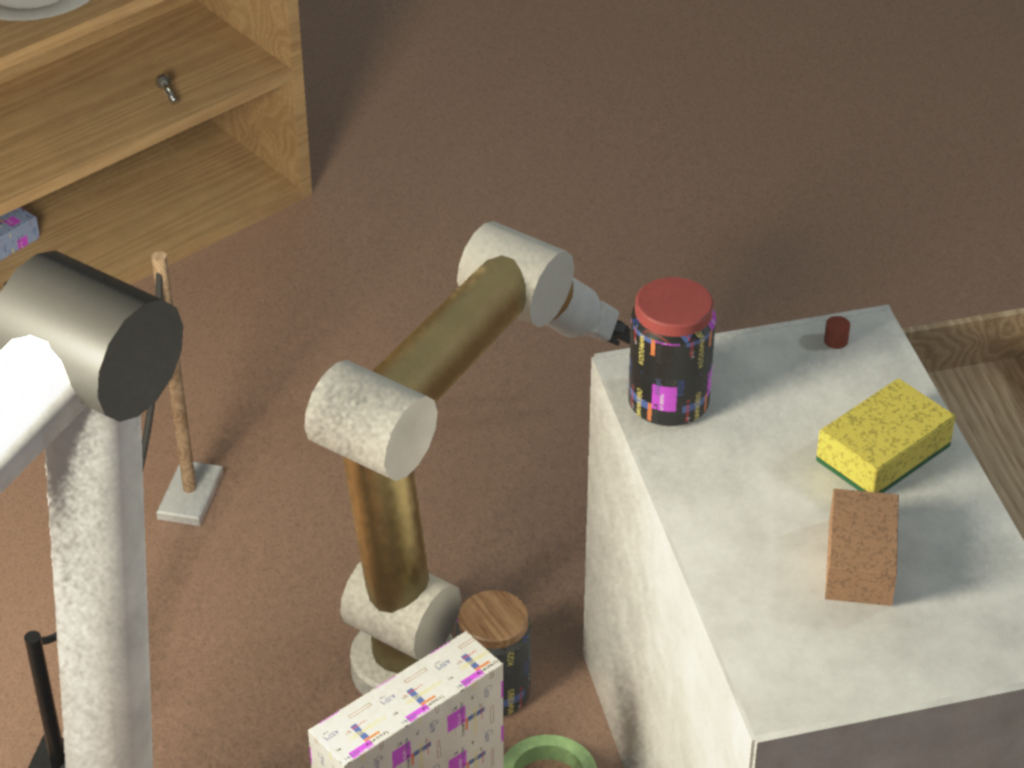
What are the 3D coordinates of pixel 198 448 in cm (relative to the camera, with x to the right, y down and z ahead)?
(-38.8, 8.0, 286.8)

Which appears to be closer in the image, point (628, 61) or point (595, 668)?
point (595, 668)

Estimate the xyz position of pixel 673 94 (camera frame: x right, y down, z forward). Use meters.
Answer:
(0.239, -0.428, 3.429)

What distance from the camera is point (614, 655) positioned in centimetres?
245.0

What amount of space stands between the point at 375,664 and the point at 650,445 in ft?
1.663

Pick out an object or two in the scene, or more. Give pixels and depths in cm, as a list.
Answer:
- cylinder (837,332): 231.3 cm
- box (862,547): 206.4 cm

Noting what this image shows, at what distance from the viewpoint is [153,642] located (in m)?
2.632

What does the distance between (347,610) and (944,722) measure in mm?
753

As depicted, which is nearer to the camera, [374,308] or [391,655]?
[391,655]

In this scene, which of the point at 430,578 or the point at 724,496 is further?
the point at 430,578

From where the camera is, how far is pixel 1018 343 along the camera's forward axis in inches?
95.77

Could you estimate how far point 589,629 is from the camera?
2558 millimetres

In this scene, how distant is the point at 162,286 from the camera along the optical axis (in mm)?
2569

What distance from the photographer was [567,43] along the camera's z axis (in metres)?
3.529

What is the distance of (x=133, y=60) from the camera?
3.111 metres

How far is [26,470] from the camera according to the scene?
2.839m

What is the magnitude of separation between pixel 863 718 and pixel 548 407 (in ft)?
3.332

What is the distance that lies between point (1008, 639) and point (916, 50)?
1.654 meters
